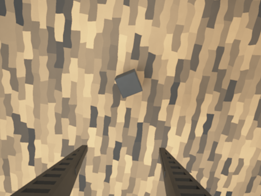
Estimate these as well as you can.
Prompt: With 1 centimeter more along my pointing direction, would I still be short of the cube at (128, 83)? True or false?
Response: true

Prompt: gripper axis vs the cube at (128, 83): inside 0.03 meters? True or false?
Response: false

